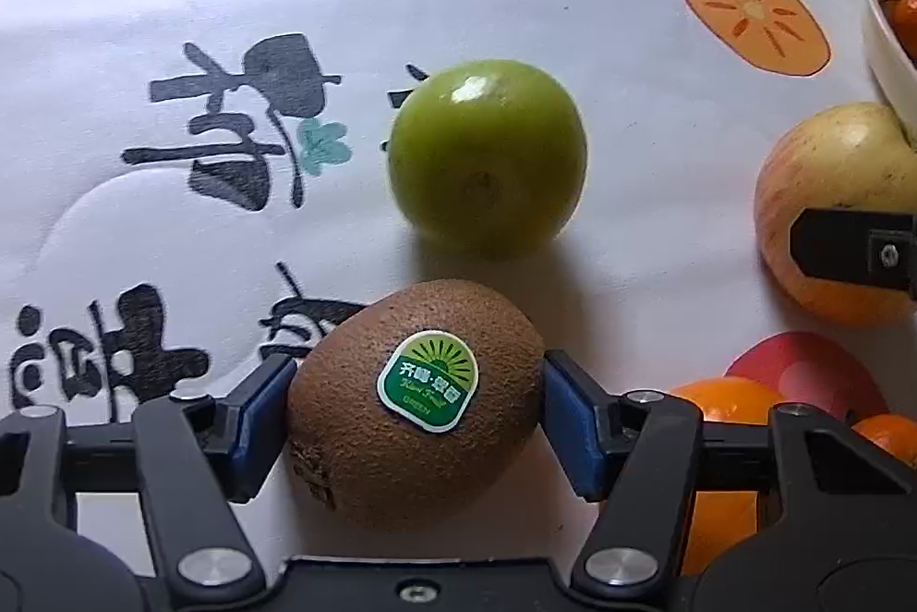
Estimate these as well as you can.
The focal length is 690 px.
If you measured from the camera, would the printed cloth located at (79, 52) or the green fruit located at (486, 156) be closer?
The green fruit is nearer.
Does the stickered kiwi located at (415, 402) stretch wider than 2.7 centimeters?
Yes.
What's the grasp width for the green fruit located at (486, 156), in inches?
Something like 2.0 inches.
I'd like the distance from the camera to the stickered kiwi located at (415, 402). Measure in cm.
Close to 12.2 centimeters.
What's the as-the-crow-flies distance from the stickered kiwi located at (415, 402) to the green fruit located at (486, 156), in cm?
It's about 6.4 centimeters.
